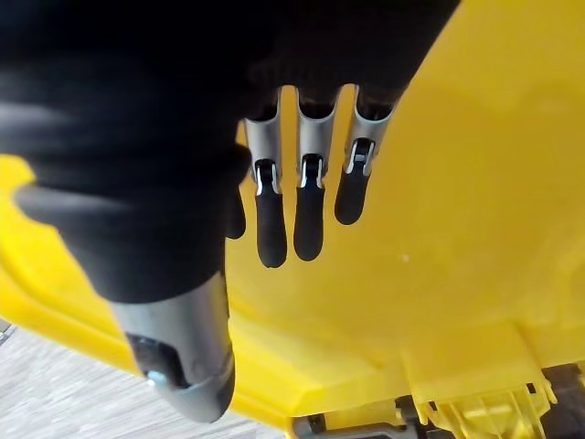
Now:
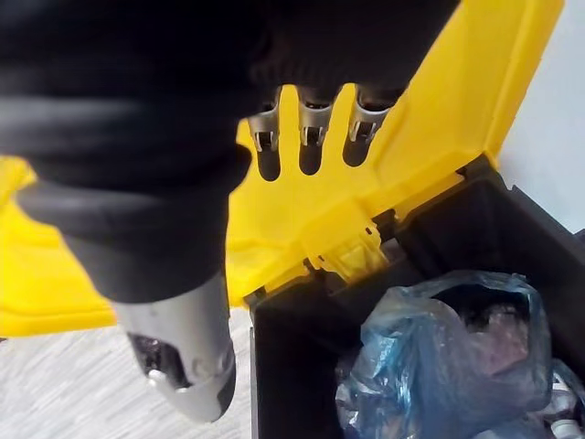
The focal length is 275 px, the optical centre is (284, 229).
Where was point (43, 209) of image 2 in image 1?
on the gripper
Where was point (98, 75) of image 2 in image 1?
on the gripper
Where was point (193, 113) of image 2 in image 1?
on the gripper
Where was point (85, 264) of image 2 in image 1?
on the gripper
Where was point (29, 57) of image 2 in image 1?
on the gripper
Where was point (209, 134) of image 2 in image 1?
on the gripper
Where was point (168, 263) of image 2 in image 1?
on the gripper
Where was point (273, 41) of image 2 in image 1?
on the gripper
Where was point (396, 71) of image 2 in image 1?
on the gripper
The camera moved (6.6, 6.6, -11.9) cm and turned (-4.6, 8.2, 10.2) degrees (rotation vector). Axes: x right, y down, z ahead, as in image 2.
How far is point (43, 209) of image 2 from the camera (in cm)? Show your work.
Same point in image 1: it moves with the camera, so can't triangulate
Depth by eye ≈ 5.2 cm
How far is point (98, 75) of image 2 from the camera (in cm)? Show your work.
Same point in image 1: it moves with the camera, so can't triangulate
Depth by eye ≈ 3.9 cm
